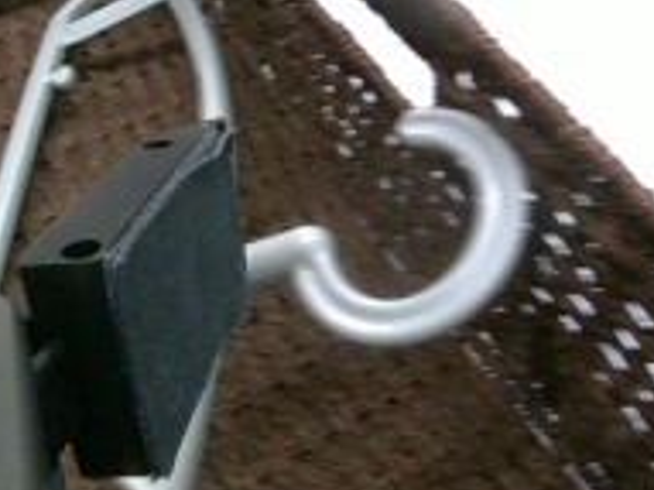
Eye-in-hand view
nearer of pixel (x=66, y=282) and pixel (x=642, y=200): Pixel (x=66, y=282).
measured depth of pixel (x=77, y=275): 81 millimetres.
estimated depth of pixel (x=529, y=265): 201 millimetres.
camera depth of pixel (x=124, y=450): 89 millimetres.
measured depth of pixel (x=532, y=203): 185 millimetres.
range to pixel (x=70, y=272): 81 millimetres.
